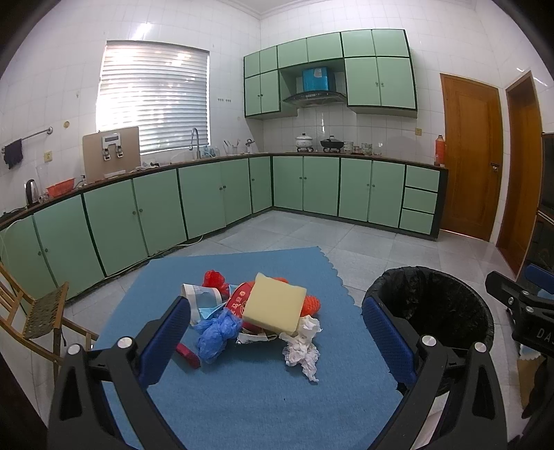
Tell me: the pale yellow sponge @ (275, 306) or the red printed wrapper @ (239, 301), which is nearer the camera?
the pale yellow sponge
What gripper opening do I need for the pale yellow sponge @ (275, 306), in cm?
roughly 8.7 centimeters
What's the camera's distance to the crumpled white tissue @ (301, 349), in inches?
roughly 11.5 inches
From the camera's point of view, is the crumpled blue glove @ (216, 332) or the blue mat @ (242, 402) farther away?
the crumpled blue glove
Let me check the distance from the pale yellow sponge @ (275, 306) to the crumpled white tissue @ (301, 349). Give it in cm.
roughly 8.2 centimeters
